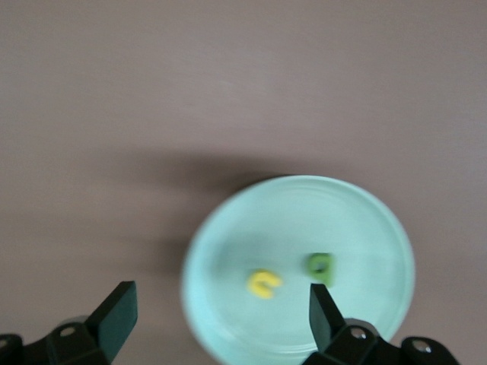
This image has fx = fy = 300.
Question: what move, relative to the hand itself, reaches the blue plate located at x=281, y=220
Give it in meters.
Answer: right: 0.044, up: 0.015, forward: 0.100

